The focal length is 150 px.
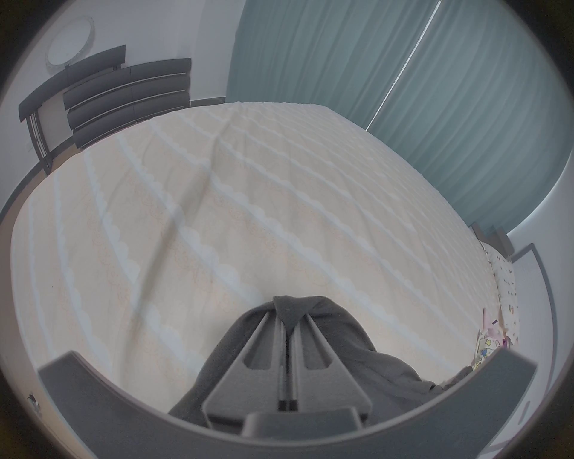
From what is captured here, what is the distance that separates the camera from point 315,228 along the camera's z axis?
20.4cm

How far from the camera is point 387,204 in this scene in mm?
312

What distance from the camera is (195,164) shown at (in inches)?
7.94

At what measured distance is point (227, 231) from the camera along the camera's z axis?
163mm

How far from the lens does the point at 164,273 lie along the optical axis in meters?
0.117

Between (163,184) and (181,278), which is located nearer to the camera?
(181,278)

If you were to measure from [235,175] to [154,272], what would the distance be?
0.163 m

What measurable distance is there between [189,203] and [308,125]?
0.475 meters

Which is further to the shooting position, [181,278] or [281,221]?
[281,221]

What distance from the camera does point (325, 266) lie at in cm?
17.5

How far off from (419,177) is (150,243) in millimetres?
1074

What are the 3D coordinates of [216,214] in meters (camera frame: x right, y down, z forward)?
(-0.081, -0.017, 0.170)

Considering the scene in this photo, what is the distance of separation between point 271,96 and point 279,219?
5.635 ft

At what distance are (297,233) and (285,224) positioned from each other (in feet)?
0.060

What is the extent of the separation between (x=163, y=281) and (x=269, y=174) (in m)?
0.202

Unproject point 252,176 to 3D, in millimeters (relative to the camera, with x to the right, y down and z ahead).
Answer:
(-51, -79, 224)

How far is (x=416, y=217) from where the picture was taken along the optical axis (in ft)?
1.121

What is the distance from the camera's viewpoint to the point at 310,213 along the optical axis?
0.216 meters

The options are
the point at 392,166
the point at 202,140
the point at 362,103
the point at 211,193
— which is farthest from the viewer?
the point at 362,103

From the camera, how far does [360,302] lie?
16.2 cm

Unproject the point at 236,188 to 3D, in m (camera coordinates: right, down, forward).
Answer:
(-0.067, -0.055, 0.201)

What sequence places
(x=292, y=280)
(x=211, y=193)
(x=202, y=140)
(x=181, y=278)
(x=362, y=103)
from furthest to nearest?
1. (x=362, y=103)
2. (x=202, y=140)
3. (x=211, y=193)
4. (x=292, y=280)
5. (x=181, y=278)

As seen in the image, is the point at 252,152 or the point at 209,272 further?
the point at 252,152
